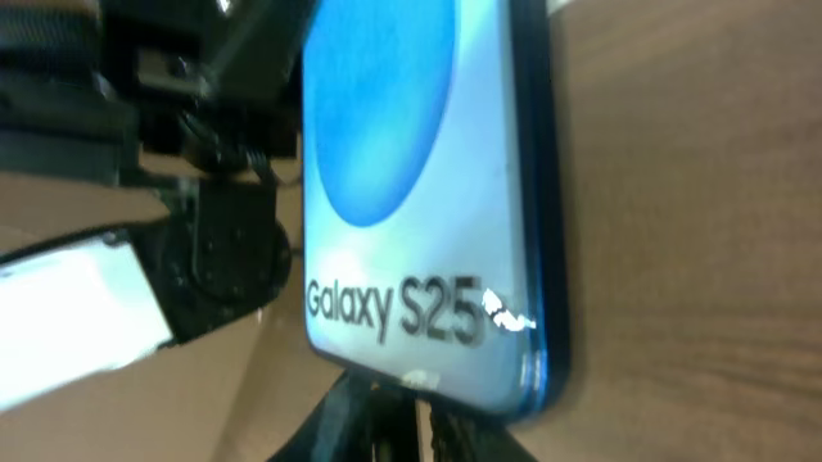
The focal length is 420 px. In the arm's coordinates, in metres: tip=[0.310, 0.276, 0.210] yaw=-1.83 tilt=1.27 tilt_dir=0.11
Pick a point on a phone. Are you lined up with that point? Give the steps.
Phone: pixel (438, 293)
Going straight down, the gripper lands at: (406, 382)
Offset right in the picture ≈ 0.035 m
Offset up in the picture ≈ -0.001 m
Picture right, in the arm's axes = (cos(yaw), sin(yaw)) = (cos(-1.83), sin(-1.83)) = (-0.256, -0.967)
Picture up, in the arm's axes = (-sin(yaw), cos(yaw)) = (0.967, -0.256)
Move = offset right × picture right + offset up × picture up = 0.035 × (-0.256, -0.967) + (-0.001) × (0.967, -0.256) = (-0.010, -0.034) m
Target = tip + move = (0.310, 0.276) + (-0.010, -0.034) = (0.300, 0.242) m
Length of the move = √((-0.010)² + (-0.034)²) = 0.035 m
Lined up (within 0.02 m)? 0.035 ≥ 0.02, so no
